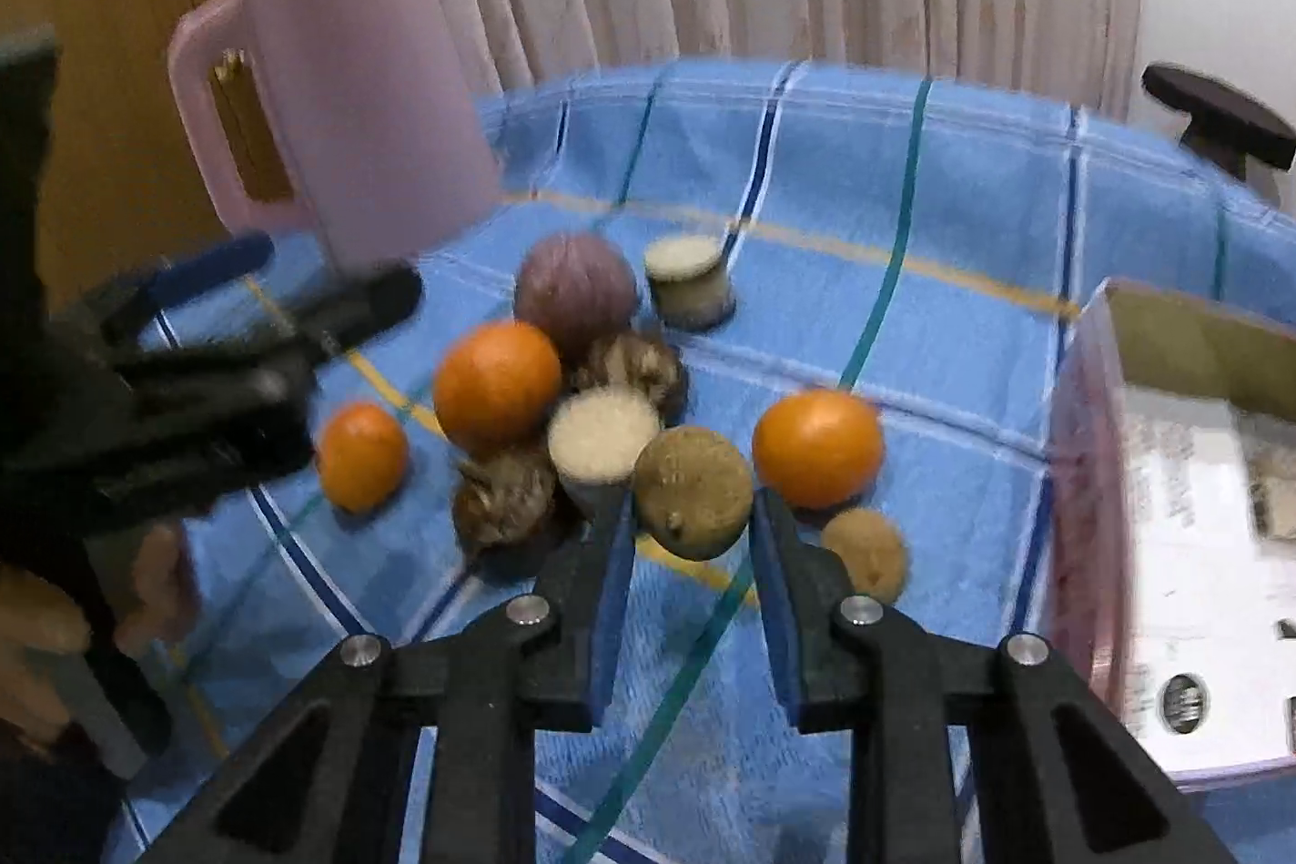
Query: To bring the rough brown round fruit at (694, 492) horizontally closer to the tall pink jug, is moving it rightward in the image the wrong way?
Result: Yes
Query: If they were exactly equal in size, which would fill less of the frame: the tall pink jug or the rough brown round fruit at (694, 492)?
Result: The tall pink jug
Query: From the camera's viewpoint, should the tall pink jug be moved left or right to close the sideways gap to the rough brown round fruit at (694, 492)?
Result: Right
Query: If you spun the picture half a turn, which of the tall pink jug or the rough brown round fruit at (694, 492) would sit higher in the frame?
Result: The rough brown round fruit
